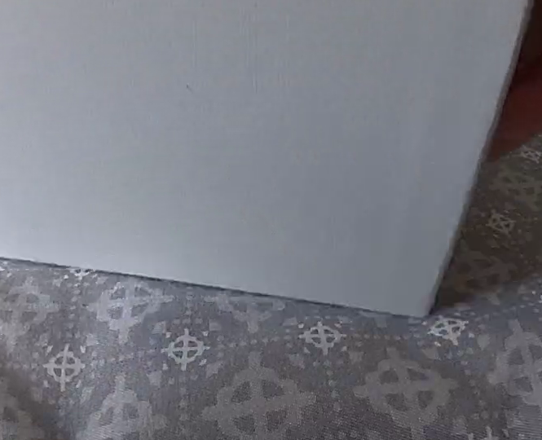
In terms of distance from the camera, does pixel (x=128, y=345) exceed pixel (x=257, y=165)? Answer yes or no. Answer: Yes
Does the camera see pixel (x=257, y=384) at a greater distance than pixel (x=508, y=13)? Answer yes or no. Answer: Yes
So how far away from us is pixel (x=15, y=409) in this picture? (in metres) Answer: About 0.114 m.
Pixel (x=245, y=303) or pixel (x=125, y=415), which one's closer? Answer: I'd say pixel (x=125, y=415).
